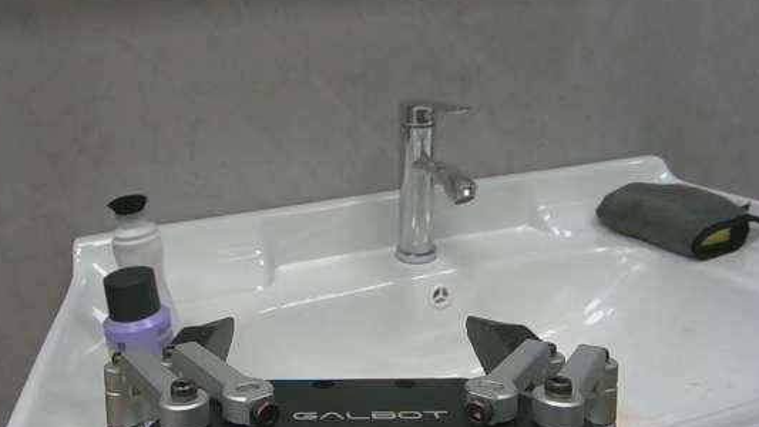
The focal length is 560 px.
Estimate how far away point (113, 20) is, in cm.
59.0
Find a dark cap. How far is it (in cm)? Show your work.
Pixel: (127, 204)
Opposite edges: (109, 207), (145, 202)
Size in pixels = sqrt((145 - 109)**2 + (207 - 202)**2) = 36 px
Physical size ~ 3.0 cm
Distance = focal length * physical size / size in pixels = 560 * 3.0 / 36 = 46.7 cm
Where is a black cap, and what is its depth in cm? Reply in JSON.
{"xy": [133, 308], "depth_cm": 36.1}
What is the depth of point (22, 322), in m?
0.65
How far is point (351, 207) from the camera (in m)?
0.69
